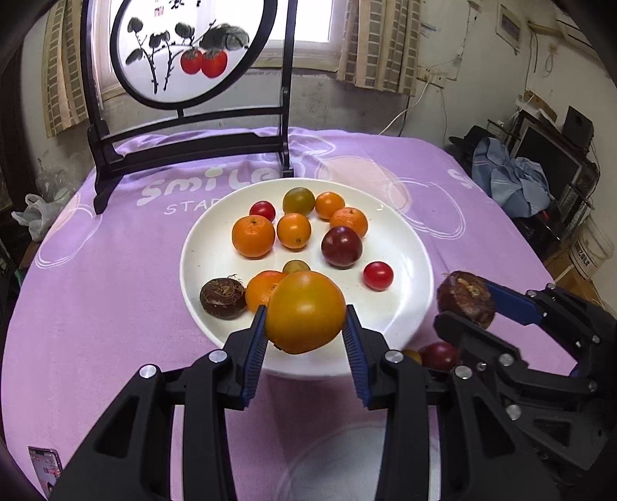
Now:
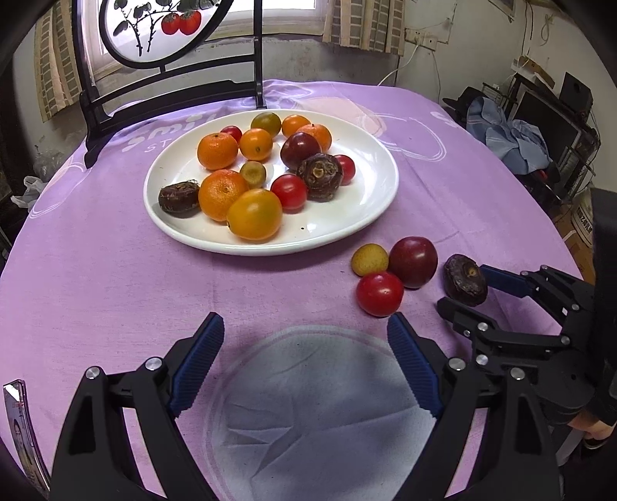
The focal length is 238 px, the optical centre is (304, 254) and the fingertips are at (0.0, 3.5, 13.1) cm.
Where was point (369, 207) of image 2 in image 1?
[406, 318]
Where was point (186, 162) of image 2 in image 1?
[217, 242]
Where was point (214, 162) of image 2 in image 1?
[252, 251]
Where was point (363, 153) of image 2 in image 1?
[395, 240]
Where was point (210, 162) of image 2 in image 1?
[248, 250]
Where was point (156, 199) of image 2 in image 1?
[195, 294]
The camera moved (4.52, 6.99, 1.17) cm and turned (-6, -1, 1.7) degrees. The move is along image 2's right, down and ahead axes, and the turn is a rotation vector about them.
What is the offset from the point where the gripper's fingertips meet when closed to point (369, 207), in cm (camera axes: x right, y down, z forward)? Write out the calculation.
In image 1: (406, 318)
Lens distortion: too large to triangulate
Estimated depth: about 19.2 cm
Right of the camera: about 5.4 cm
Down from the camera: about -4.0 cm
From the fingertips = (right, down, depth) - fingertips = (5.4, -4.0, 19.2) - (0.0, 3.5, 13.1) = (5.4, -7.5, 6.1) cm
Between the fingers? no
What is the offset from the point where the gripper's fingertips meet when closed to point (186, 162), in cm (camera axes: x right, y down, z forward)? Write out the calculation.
In image 1: (217, 242)
Lens distortion: too large to triangulate
Estimated depth: about 23.9 cm
Right of the camera: about -14.0 cm
Down from the camera: about -10.8 cm
From the fingertips = (right, down, depth) - fingertips = (-14.0, -10.8, 23.9) - (0.0, 3.5, 13.1) = (-14.0, -14.3, 10.8) cm
Between the fingers? no
